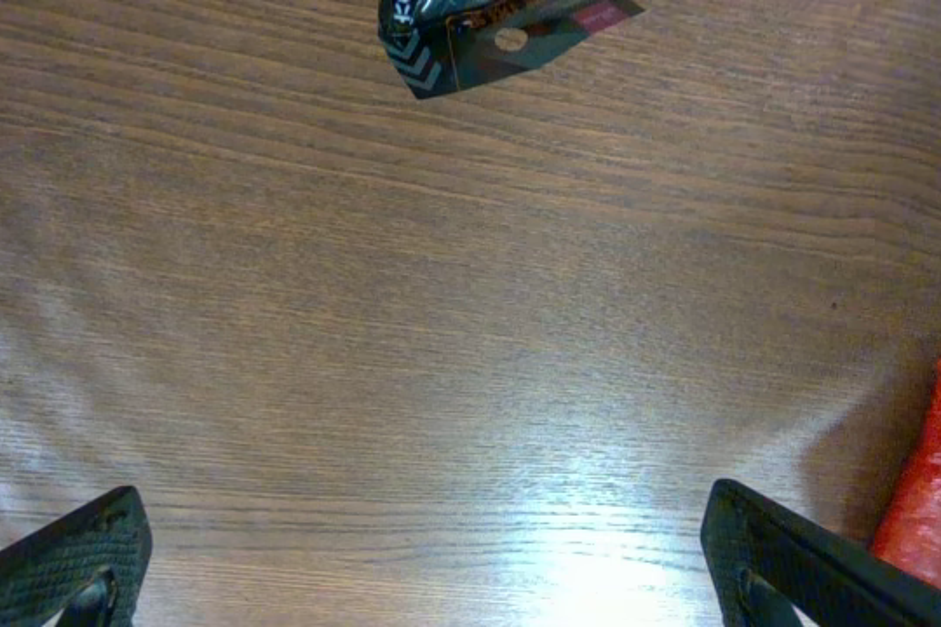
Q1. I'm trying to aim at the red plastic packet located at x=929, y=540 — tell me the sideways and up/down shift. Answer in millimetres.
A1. 238 mm to the right, 142 mm down.

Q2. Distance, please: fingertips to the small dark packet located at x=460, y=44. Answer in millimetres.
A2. About 141 mm.

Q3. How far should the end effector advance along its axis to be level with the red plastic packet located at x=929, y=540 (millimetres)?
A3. About 122 mm.

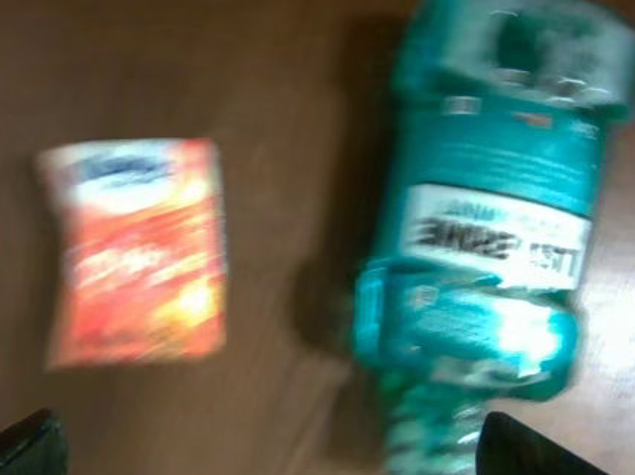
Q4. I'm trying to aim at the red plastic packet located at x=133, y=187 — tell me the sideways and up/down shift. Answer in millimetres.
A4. 47 mm to the left, 25 mm up.

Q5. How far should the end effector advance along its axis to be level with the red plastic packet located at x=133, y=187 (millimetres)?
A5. About 89 mm.

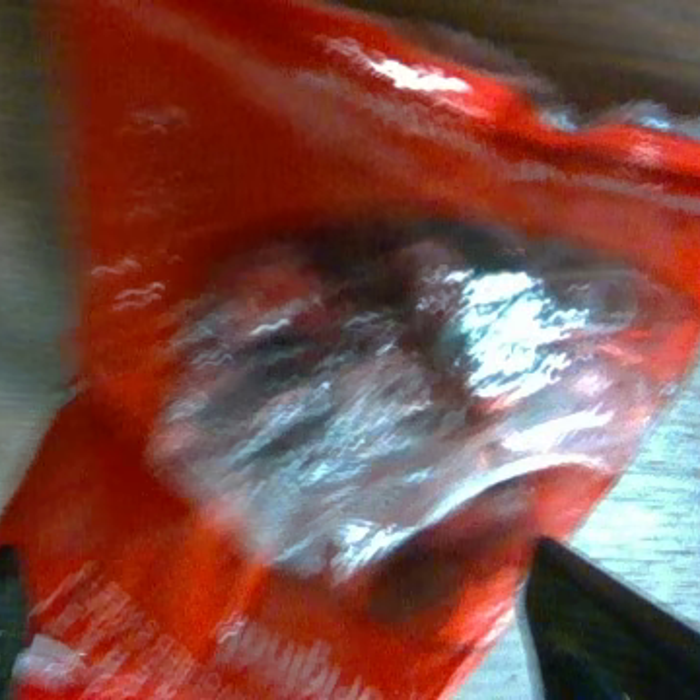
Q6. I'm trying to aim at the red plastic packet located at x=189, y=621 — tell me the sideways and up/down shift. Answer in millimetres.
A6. 14 mm to the left, 13 mm down.

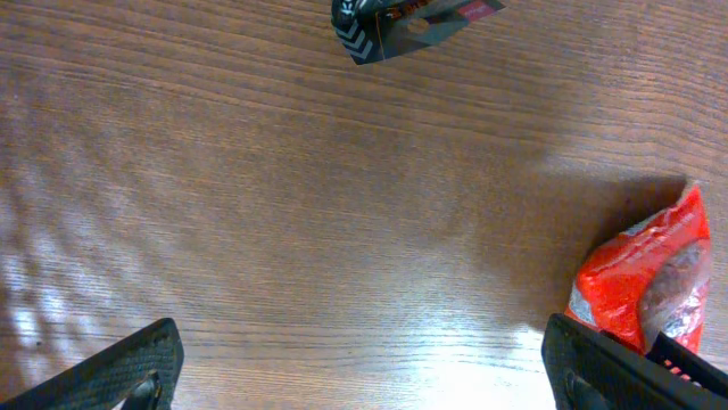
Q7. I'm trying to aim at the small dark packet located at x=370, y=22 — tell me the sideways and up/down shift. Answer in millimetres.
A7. 3 mm to the right, 74 mm up.

